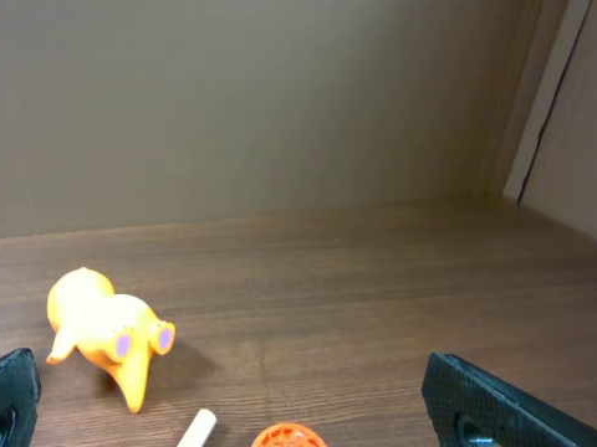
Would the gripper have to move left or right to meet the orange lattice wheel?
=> right
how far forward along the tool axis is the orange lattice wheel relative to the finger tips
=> roughly 12.0 centimetres
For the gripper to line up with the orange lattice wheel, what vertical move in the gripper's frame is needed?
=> down by 17.2 centimetres
